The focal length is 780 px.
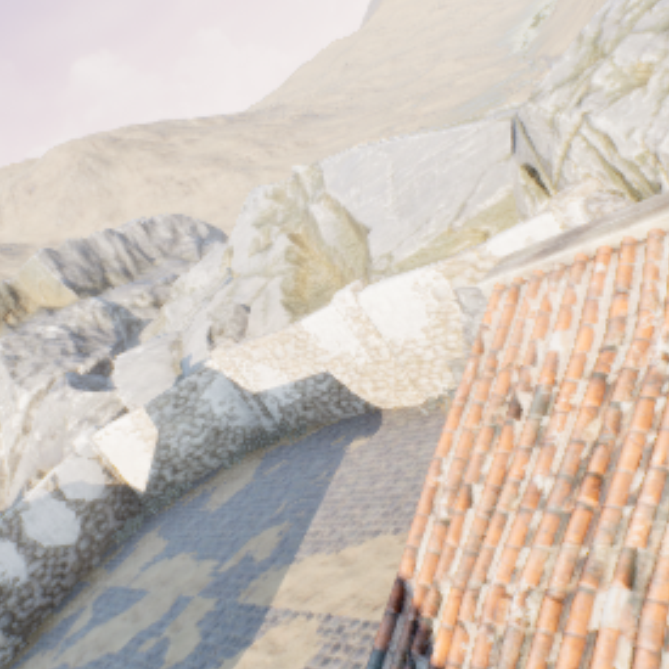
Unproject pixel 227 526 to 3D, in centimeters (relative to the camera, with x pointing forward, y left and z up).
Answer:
(1931, 271, -482)

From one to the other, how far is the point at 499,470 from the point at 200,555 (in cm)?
1523

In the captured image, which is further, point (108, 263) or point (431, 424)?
point (108, 263)

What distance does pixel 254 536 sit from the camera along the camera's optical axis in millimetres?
17635

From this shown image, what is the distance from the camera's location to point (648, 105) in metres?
13.0

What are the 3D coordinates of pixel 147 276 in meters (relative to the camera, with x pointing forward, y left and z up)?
(46.12, 11.23, 3.44)

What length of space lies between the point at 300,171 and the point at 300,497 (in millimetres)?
16754

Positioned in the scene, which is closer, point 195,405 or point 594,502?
point 594,502

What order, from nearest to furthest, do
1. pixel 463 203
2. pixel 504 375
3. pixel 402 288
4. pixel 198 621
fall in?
pixel 504 375
pixel 198 621
pixel 402 288
pixel 463 203

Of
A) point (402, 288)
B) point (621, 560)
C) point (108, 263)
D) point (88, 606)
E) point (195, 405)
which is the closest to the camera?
point (621, 560)

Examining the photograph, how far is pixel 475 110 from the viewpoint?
231 ft

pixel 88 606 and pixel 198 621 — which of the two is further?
pixel 88 606

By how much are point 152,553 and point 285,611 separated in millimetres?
8653

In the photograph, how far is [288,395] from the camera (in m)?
22.3

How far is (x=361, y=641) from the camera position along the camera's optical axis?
1145cm

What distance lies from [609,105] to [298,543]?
10121 millimetres

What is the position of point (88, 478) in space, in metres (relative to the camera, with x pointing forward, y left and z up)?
(24.42, 7.84, -4.58)

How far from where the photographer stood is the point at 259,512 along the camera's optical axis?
18.8 meters

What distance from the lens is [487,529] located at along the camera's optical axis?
4581 millimetres

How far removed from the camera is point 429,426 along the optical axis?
1701 cm

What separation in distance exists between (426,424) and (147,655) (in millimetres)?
7556

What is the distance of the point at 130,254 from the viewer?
158 feet

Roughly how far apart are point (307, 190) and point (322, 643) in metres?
21.1
